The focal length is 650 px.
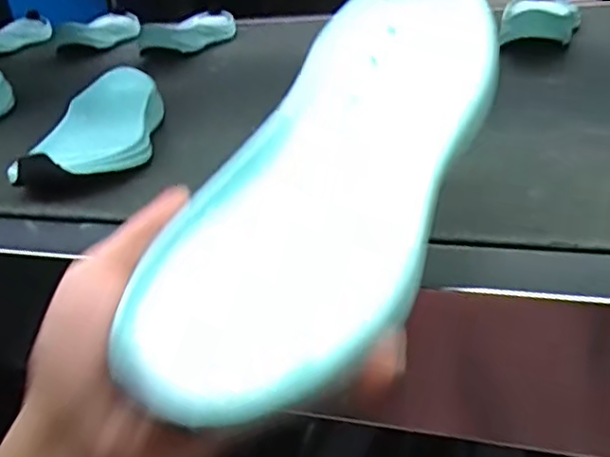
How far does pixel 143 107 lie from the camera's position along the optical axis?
1.806ft

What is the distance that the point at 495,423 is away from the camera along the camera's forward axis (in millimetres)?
712

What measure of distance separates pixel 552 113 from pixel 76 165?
38.3 cm

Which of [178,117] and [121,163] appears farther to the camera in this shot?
[178,117]

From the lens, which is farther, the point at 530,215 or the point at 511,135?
the point at 511,135

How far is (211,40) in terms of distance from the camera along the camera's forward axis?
0.915 meters

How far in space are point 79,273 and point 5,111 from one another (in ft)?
1.711

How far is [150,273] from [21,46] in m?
0.940

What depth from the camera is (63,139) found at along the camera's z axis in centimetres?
49.4

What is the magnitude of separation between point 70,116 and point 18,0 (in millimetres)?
764

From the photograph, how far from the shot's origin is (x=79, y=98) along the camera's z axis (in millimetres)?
567

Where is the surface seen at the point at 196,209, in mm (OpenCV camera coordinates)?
(-42, -7, 249)

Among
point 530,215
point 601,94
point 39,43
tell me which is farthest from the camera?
point 39,43

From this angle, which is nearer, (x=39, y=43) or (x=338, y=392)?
(x=338, y=392)

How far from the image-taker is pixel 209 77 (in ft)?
2.591

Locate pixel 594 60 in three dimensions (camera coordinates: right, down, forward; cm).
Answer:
(30.5, -17.8, 68.6)

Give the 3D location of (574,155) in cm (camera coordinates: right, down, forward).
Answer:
(18.7, -5.1, 45.2)

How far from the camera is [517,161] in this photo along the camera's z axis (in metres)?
0.443

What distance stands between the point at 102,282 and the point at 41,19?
3.597 feet

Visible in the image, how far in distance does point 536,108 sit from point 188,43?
1.640ft

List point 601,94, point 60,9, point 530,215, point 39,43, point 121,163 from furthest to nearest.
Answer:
point 60,9 > point 39,43 > point 601,94 > point 121,163 > point 530,215

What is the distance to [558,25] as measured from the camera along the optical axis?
27.25 inches

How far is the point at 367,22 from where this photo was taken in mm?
300
